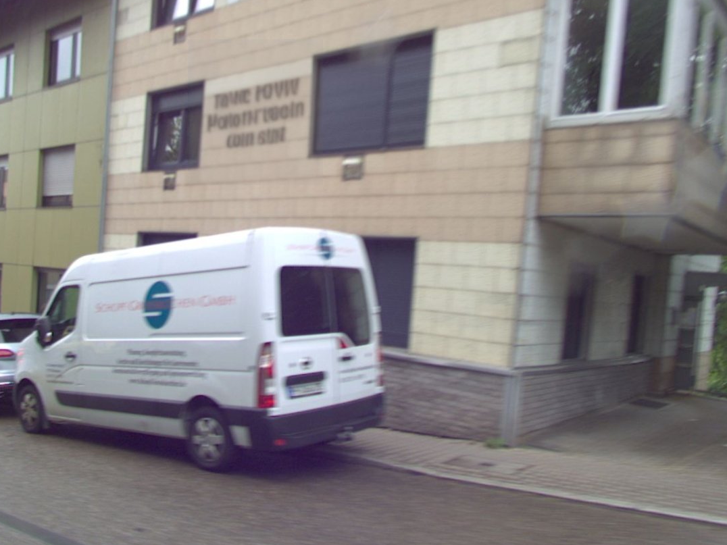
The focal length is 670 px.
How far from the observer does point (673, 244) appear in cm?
1148

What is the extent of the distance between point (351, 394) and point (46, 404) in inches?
169

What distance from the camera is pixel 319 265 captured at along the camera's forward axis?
686 centimetres

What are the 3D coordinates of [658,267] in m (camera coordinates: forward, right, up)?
(13.11, 5.31, 0.07)

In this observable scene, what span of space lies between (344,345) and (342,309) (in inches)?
36.3

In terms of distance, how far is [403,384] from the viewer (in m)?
9.05

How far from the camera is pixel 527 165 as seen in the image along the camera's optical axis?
8419mm

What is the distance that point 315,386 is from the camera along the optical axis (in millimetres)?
6589

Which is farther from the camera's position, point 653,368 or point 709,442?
point 653,368

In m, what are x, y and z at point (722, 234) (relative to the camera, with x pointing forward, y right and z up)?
(9.62, 4.68, 0.47)

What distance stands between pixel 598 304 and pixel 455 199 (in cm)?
309

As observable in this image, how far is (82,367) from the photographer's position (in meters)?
7.90

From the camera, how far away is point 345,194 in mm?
9960

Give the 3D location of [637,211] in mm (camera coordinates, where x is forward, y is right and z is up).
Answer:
(7908, 2970, 633)

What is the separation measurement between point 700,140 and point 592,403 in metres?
3.99

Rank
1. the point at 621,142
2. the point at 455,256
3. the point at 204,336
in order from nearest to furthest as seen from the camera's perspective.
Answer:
1. the point at 204,336
2. the point at 621,142
3. the point at 455,256

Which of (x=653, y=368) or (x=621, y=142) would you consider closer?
(x=621, y=142)

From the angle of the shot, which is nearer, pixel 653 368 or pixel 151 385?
pixel 151 385

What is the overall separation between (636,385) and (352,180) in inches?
245

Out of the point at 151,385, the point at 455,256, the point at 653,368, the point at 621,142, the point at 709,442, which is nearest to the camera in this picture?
the point at 151,385

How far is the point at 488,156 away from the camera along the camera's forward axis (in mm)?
8697

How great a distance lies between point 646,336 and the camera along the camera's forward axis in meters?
12.9

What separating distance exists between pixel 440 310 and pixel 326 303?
6.68 feet
